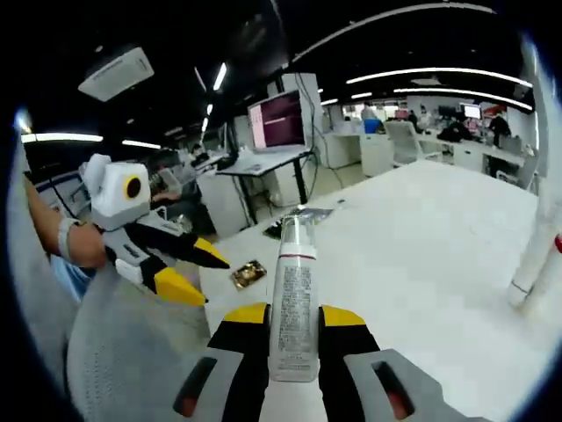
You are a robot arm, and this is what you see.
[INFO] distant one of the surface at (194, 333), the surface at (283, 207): The surface at (283, 207).
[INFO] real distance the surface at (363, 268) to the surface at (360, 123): 3.05 m.
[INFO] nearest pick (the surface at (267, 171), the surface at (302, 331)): The surface at (302, 331).
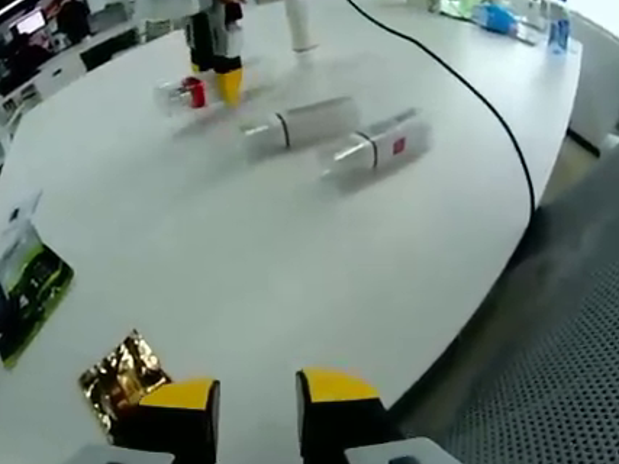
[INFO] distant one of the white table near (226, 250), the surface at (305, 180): The surface at (305, 180).
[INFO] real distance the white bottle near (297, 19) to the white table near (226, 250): 0.34 m.
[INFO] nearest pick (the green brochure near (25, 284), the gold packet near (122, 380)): The gold packet.
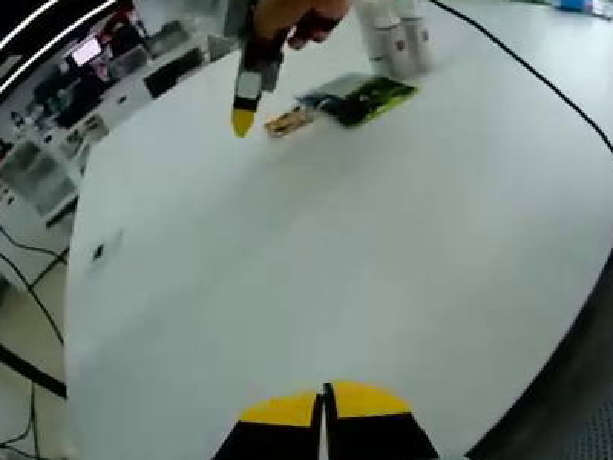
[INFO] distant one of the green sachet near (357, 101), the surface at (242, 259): The green sachet near (357, 101).
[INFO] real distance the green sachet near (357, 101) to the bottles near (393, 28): 0.12 m.
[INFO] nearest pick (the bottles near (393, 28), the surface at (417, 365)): The surface at (417, 365).
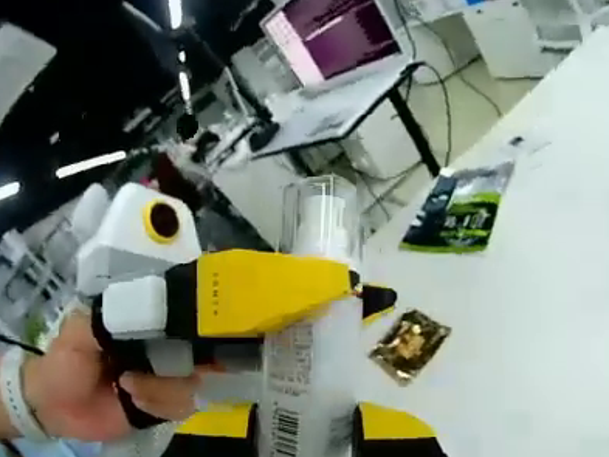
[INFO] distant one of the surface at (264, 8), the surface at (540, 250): The surface at (264, 8).
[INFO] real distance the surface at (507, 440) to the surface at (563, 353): 0.07 m.
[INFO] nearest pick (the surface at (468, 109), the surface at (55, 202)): The surface at (468, 109).
